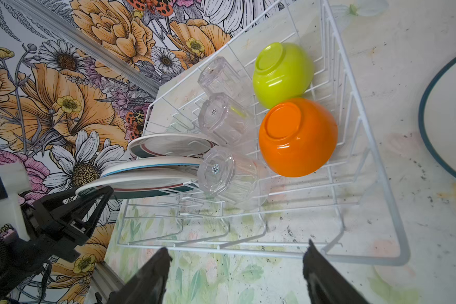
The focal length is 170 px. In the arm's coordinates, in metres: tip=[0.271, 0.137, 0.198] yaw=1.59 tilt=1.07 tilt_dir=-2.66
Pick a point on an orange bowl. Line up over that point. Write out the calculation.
Orange bowl: at (296, 137)
Where the gripper would land: (324, 248)
Gap right in the picture ≈ 0.009 m (as if seen from straight overhead; perspective puts the point's pixel left of the landing spot)
Gap up in the picture ≈ 0.120 m
Picture right, in the arm's axes = (cos(yaw), sin(yaw)) = (cos(1.59), sin(1.59)) = (-0.019, 1.000)
Picture up, in the arm's axes = (-sin(yaw), cos(yaw)) = (-1.000, -0.019)
Move = gap right * picture right + gap up * picture up = 0.009 * (-0.019, 1.000) + 0.120 * (-1.000, -0.019) = (-0.120, 0.007) m
New position = tip + move = (0.271, 0.137) + (-0.120, 0.007) = (0.151, 0.144) m
Distance to move = sqrt((-0.120)^2 + 0.007^2) = 0.120 m
Lined up before the move (within 0.02 m)? 0.120 >= 0.02, so no
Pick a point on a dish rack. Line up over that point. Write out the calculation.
Dish rack: at (202, 229)
Where the gripper would land: (324, 248)
Gap right in the picture ≈ -0.239 m
Gap up in the picture ≈ 0.033 m
Picture right, in the arm's axes = (cos(yaw), sin(yaw)) = (cos(1.59), sin(1.59)) = (-0.019, 1.000)
Picture up, in the arm's axes = (-sin(yaw), cos(yaw)) = (-1.000, -0.019)
Move = gap right * picture right + gap up * picture up = -0.239 * (-0.019, 1.000) + 0.033 * (-1.000, -0.019) = (-0.028, -0.240) m
New position = tip + move = (0.271, 0.137) + (-0.028, -0.240) = (0.243, -0.103) m
Distance to move = sqrt((-0.028)^2 + (-0.240)^2) = 0.242 m
Lined up before the move (within 0.02 m)? 0.242 >= 0.02, so no
